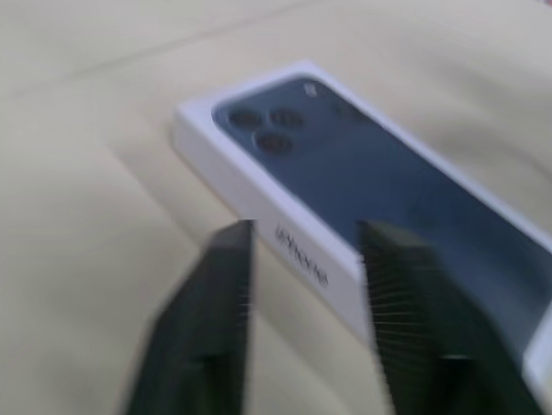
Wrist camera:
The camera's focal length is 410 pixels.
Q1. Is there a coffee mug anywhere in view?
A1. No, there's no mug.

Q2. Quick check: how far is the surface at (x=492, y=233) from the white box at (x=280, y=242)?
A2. about 9 centimeters

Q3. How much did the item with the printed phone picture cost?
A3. I can't tell its price from the photo.

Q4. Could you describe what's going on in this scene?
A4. A white iPhone box with a dark blue phone pictured on its top lies on a pale, cream-colored surface. Two dark gripper fingers reach in from the bottom of the view, close to the box. The whole picture is rather blurry.

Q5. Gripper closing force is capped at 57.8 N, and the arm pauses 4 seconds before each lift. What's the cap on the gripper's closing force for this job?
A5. The closing force is capped at 57.8 N.

